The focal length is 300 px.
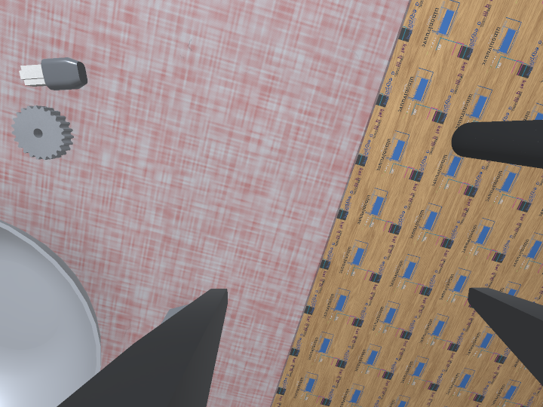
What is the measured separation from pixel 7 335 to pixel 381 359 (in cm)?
99.2

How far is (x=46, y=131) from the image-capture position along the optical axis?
0.198m

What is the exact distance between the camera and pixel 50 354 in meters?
0.246

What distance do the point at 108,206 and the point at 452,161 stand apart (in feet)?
2.776

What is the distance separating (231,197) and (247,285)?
7.1cm

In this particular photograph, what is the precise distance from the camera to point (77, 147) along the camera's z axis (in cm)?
20.9

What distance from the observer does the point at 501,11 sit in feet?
2.339

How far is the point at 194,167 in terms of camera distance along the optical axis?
21.1 cm

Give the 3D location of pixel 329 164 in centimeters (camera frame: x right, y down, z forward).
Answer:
(4.0, -2.7, 20.9)

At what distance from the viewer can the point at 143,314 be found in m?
0.241

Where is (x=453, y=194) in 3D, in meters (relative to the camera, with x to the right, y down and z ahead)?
(0.502, -0.026, 0.822)

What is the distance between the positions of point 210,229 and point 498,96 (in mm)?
873

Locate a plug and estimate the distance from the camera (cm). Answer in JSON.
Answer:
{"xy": [55, 74], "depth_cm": 18.7}

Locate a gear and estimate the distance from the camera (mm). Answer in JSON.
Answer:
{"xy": [42, 132], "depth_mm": 198}

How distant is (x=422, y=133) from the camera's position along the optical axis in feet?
2.574

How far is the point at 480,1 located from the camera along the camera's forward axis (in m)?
0.709

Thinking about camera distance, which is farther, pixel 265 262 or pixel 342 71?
pixel 265 262

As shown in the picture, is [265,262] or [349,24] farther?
[265,262]

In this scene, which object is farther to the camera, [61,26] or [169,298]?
[169,298]
